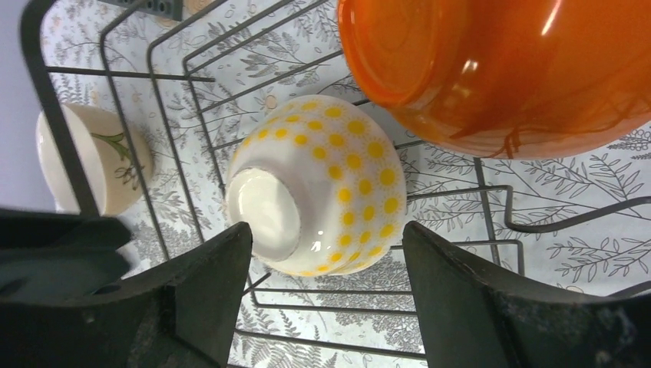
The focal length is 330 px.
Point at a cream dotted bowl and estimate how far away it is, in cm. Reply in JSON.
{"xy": [317, 193], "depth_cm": 16.2}
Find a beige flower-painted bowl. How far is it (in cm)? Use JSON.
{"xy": [94, 123], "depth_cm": 28.1}
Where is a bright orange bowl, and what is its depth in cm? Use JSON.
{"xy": [511, 78], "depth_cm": 8.0}
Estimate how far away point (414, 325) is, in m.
0.238
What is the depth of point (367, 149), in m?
0.176
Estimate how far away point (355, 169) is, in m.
0.169
